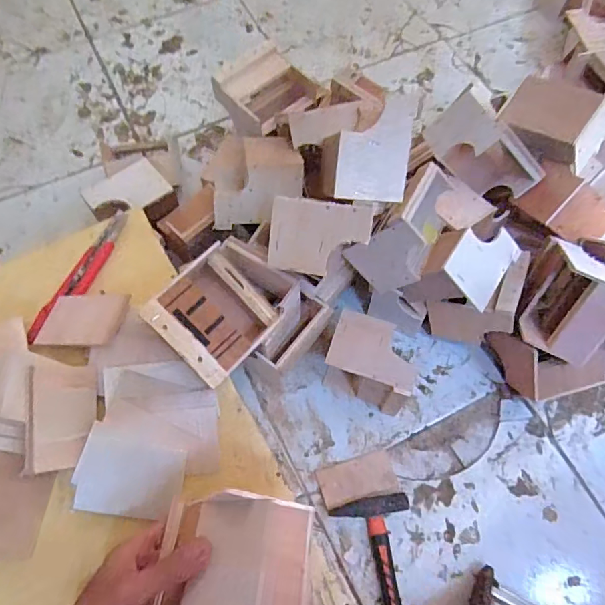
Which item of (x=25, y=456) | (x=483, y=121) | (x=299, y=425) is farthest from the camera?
(x=299, y=425)

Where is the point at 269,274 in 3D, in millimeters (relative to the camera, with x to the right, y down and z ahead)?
(-38, -33, 549)

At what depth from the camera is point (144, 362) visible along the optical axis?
47.4 centimetres

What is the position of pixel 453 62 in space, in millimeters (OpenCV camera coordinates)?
(277, -441, 876)

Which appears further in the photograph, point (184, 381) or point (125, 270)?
point (125, 270)

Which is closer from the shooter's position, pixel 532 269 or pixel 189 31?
pixel 532 269

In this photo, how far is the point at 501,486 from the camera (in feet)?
1.886

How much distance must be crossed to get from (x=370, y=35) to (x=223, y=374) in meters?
0.766

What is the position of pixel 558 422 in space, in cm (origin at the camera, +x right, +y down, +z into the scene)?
(32.4, 15.1, 60.2)

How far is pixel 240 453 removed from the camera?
0.464 meters

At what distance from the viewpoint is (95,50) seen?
0.892m

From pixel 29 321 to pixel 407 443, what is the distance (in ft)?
1.510

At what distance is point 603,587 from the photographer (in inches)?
20.94

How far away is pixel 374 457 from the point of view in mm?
587

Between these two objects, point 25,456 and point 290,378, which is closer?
point 25,456

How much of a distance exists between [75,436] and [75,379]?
0.053 meters

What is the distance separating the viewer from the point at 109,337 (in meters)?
0.480

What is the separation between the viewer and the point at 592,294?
0.504m

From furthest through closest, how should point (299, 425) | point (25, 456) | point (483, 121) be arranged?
1. point (299, 425)
2. point (483, 121)
3. point (25, 456)

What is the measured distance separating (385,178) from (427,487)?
1.210 feet

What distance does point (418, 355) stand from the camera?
0.646 m

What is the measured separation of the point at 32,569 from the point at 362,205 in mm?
446
